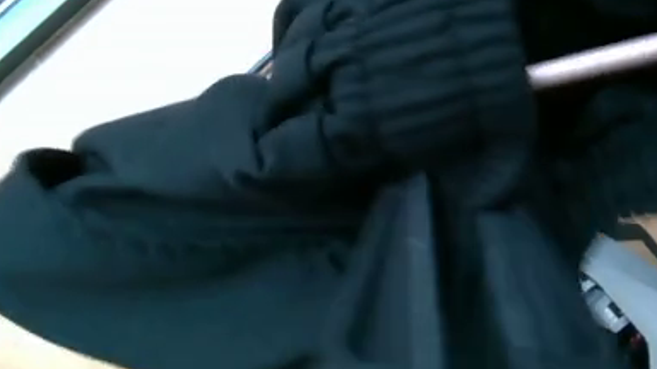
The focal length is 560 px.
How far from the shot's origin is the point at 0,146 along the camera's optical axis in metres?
1.303

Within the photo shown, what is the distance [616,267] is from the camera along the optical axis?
3.165 ft

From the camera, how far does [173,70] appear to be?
126.7cm

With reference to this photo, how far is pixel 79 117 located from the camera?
1283 millimetres

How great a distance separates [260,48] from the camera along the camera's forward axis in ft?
4.065

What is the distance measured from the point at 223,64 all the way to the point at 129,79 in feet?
0.675

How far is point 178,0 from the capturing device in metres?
1.273

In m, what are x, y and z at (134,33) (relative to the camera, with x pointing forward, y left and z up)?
(1.281, 0.412, 0.325)

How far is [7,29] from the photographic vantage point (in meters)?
1.262

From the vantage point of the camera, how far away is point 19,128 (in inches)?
51.19

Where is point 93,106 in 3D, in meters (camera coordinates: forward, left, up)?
(1.284, 0.501, 0.166)

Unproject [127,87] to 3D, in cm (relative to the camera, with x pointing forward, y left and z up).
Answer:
(127.7, 42.7, 20.7)

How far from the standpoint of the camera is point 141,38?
127.8cm
